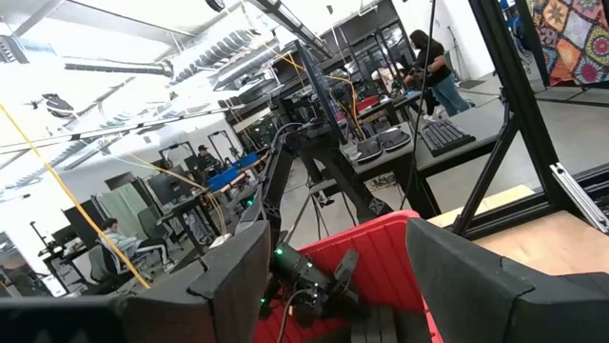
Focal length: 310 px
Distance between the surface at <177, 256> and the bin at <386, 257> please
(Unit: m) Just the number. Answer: 5.08
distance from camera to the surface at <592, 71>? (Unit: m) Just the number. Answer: 2.98
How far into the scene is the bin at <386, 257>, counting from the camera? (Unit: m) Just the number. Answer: 0.54
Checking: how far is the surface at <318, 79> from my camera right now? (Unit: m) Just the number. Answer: 1.17
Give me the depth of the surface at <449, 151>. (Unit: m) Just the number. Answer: 1.11
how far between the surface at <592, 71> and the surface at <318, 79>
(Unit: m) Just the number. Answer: 3.35
